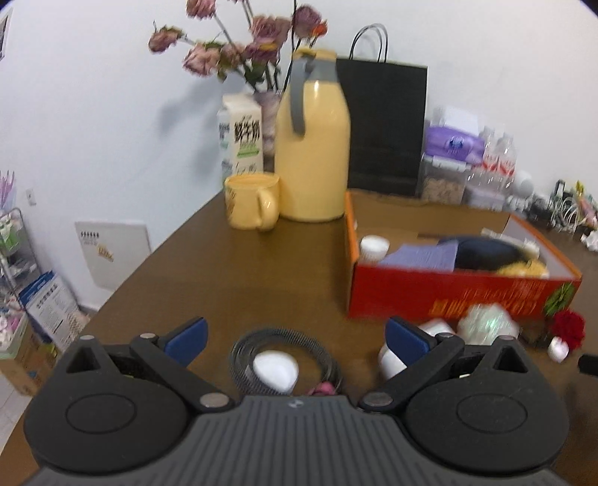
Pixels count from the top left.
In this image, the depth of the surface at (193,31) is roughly 0.55m.
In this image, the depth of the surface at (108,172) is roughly 0.79m.
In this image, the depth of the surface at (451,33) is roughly 0.47m.
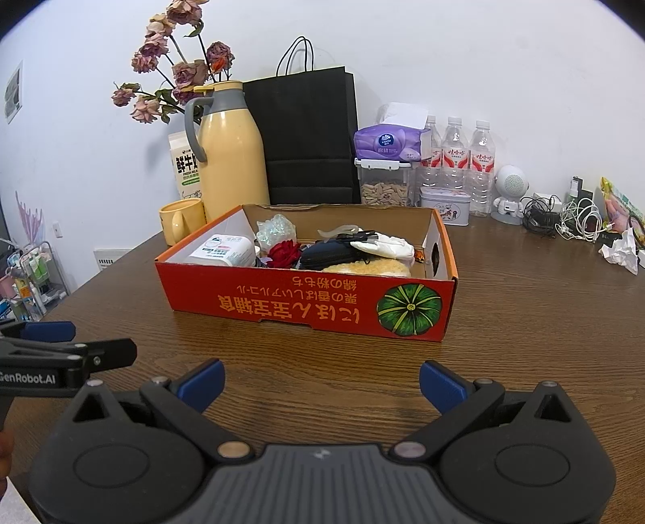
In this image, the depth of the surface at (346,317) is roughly 0.28m.
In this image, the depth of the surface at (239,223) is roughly 0.48m.
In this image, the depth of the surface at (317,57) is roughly 0.55m.
